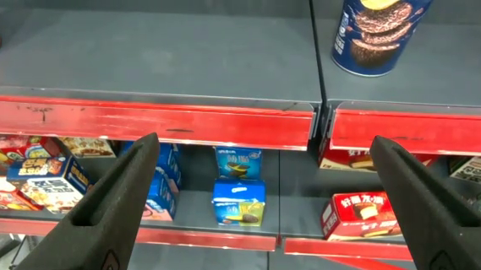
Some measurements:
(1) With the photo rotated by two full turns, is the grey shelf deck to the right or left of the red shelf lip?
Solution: left
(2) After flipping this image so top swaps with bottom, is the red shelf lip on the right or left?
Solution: right
